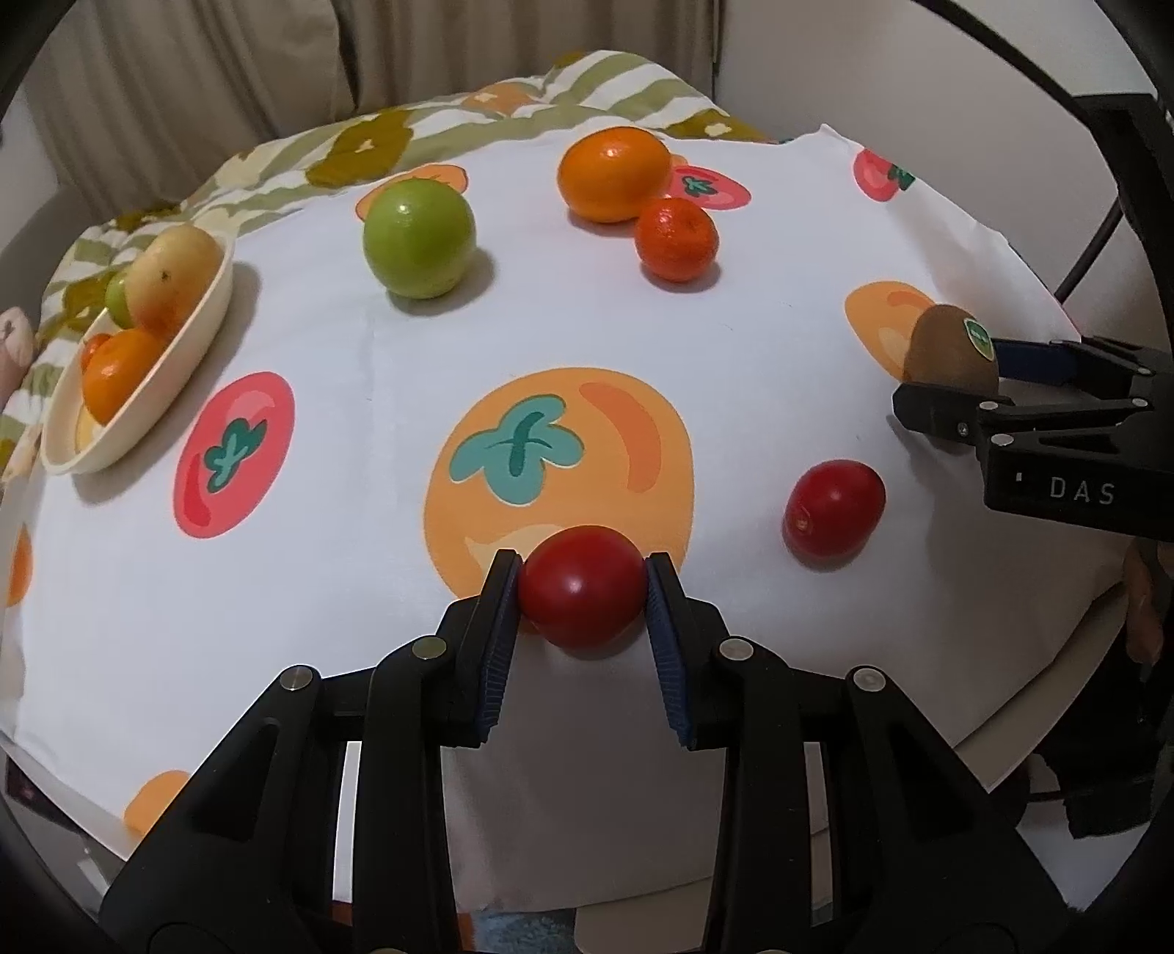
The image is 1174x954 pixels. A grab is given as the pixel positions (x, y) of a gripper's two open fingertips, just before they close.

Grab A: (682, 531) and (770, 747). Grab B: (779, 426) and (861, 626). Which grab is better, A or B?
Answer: B

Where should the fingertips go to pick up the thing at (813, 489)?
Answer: [[809, 454], [847, 594]]

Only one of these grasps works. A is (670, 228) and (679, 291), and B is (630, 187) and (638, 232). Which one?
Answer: A

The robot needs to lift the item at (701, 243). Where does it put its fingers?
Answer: [[597, 238], [754, 277]]

